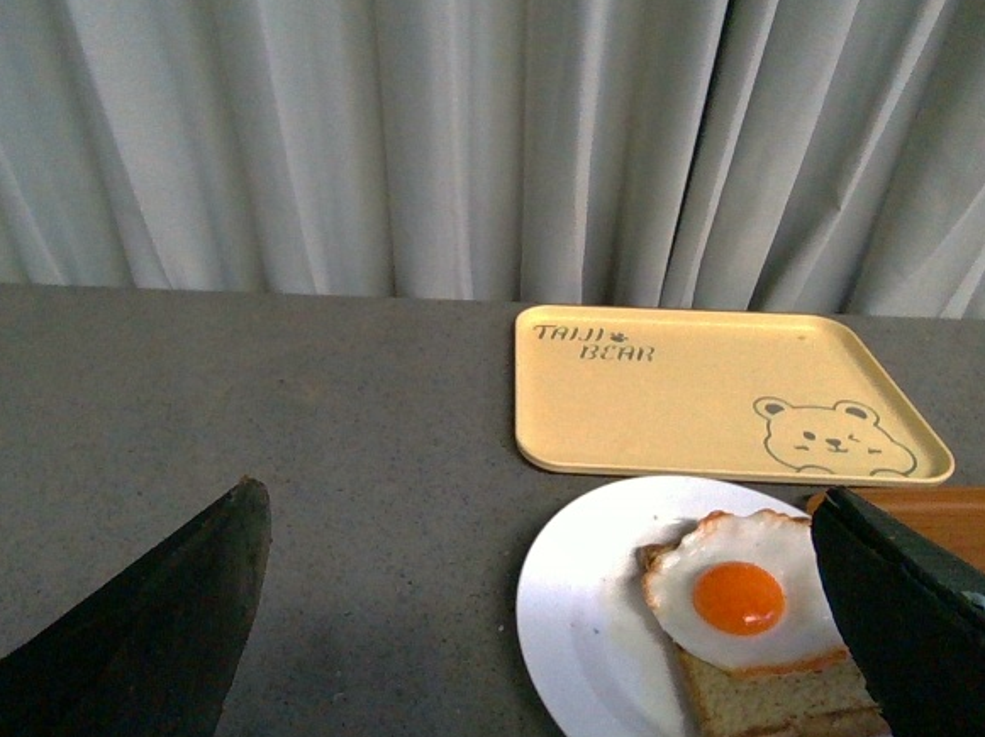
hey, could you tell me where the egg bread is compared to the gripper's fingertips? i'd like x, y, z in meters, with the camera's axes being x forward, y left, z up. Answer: (0.236, -0.129, -0.097)
